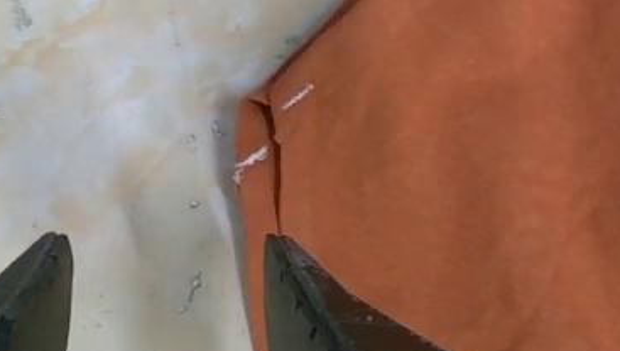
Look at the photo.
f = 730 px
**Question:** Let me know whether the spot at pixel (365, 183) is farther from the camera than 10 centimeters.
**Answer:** Yep

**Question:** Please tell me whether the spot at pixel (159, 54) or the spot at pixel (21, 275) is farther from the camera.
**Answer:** spot at pixel (159, 54)

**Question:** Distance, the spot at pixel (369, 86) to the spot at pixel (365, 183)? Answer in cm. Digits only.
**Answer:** 2.3

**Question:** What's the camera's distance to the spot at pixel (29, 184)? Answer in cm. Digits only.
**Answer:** 17.4

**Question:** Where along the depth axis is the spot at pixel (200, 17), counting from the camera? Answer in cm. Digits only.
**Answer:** 17.8

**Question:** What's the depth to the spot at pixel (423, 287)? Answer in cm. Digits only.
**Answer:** 18.5

